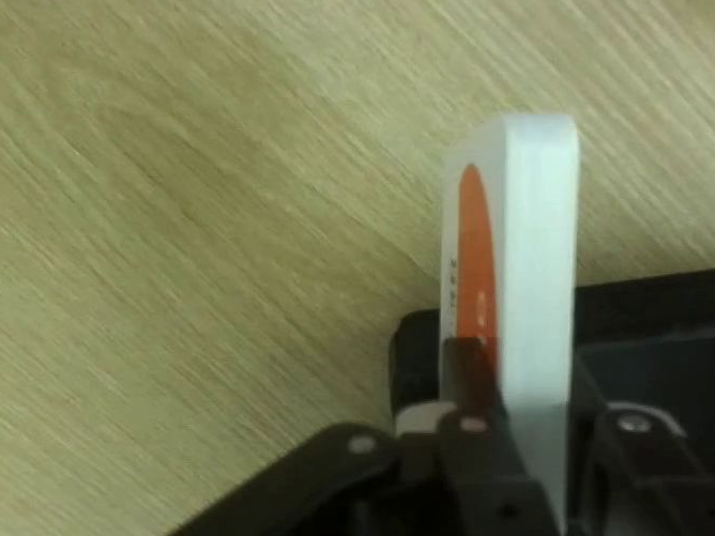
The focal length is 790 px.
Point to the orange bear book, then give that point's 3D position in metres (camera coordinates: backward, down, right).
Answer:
(536, 263), at (-0.135, -0.001, 0.031)

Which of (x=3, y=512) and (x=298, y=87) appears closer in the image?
(x=298, y=87)

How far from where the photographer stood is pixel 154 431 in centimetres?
32.2

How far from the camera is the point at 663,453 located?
11.8 cm

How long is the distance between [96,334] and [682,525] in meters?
0.265

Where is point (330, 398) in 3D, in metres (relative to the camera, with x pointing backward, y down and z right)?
(-0.316, 0.053, -0.011)

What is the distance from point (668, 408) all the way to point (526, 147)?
211 millimetres

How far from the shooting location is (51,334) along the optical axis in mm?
316

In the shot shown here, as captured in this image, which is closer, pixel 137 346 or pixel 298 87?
pixel 298 87

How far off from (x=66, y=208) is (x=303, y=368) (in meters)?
0.111

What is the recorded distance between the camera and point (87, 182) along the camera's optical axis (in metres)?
0.304

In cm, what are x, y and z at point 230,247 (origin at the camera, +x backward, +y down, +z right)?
(-30.6, -0.8, -4.9)

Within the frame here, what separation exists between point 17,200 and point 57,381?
74 millimetres

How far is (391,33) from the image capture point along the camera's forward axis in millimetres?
288

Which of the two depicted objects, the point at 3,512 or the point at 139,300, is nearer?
the point at 139,300

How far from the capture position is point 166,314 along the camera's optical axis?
1.025ft

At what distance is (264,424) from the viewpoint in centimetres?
31.9

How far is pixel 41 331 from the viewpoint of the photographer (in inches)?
12.46
